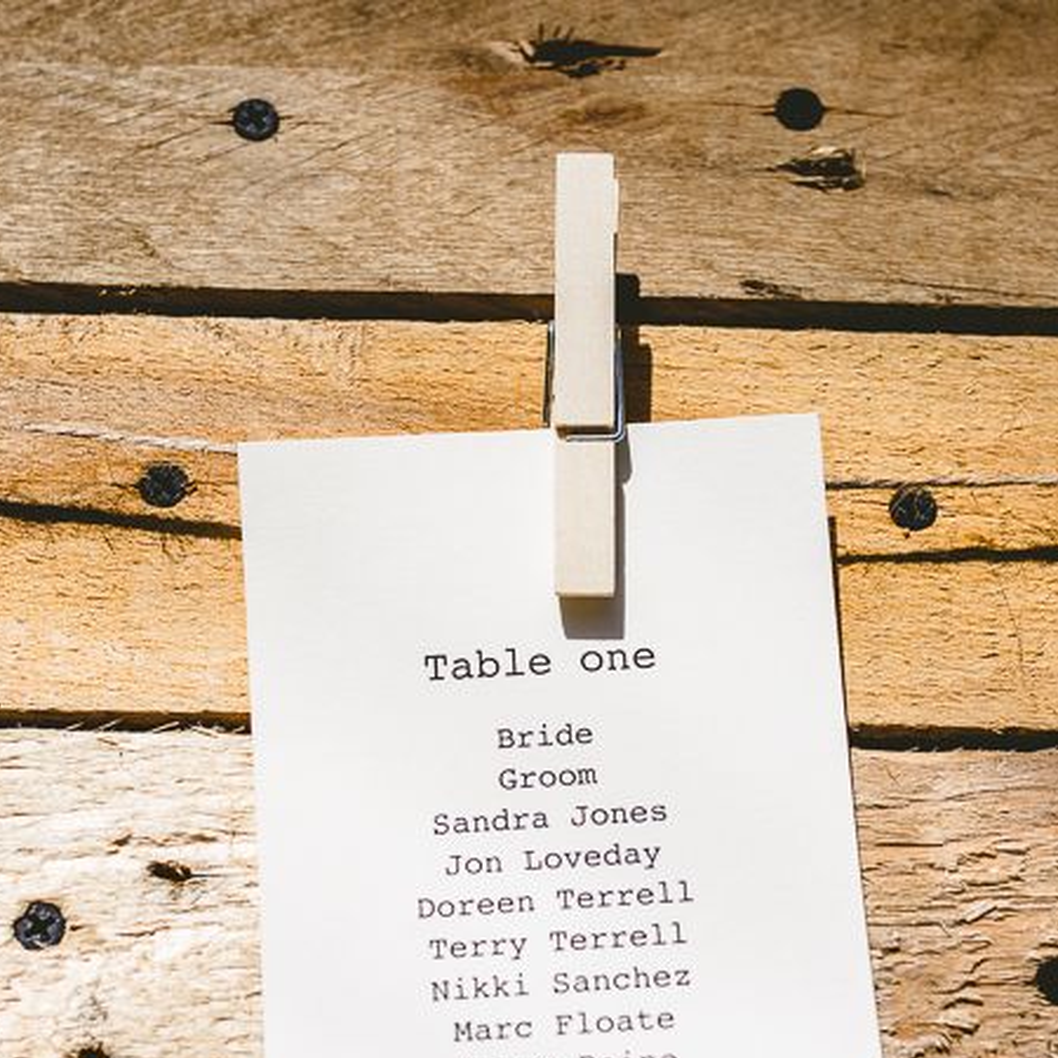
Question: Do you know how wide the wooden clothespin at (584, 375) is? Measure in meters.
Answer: around 0.012 meters

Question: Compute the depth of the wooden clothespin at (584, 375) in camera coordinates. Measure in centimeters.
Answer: around 32.1 centimeters

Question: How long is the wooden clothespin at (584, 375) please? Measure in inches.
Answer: around 2.8 inches

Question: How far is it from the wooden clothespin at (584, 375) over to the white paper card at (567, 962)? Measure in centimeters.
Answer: around 9.6 centimeters

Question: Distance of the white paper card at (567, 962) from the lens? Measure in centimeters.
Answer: around 31.8 centimeters

